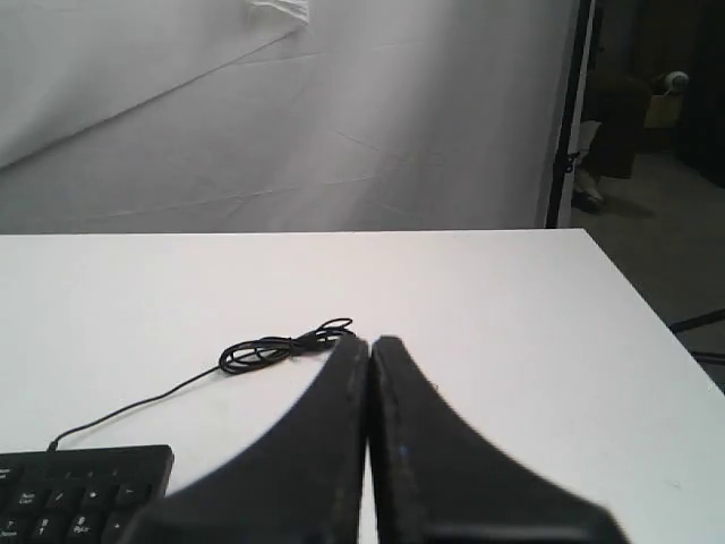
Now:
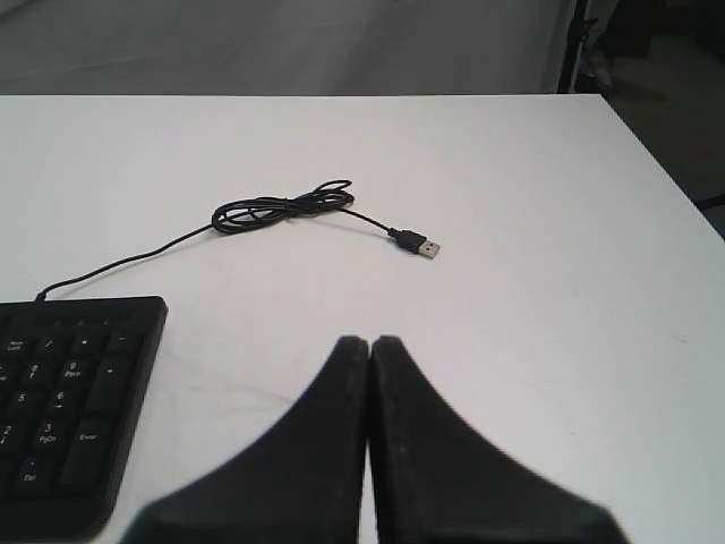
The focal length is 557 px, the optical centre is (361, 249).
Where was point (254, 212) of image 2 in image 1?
[260, 352]
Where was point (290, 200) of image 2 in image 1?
[294, 338]
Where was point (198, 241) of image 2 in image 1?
[205, 383]
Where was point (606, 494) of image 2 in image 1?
out of view
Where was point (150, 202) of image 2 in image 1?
[160, 342]
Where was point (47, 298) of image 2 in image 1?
[58, 447]
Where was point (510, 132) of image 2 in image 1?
[500, 266]
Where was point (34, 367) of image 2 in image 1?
[44, 522]
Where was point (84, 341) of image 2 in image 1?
[93, 494]
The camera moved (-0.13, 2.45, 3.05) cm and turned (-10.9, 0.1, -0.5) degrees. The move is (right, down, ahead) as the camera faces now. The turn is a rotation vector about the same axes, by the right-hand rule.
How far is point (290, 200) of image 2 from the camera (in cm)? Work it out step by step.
Match in image 1: (294, 338)
Lens distortion: small
Without the rotation = (294, 338) rotated by (10.9, -0.1, 0.5) degrees = (294, 231)
Shift in y = 231 - 200 = 31 px
Pixels from centre = 231 - 249 = -18 px
Depth = (focal length * move down - pixels from centre * move ahead) / shift = (557 * 2.45 - (-18) * 3.05) / 31 = (1364.65 - (-54.9)) / 31 = 1419.55 / 31 = 45.8 cm
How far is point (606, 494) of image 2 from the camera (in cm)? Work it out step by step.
Match in image 1: out of view, so can't triangulate
Estimated depth: about 27.4 cm
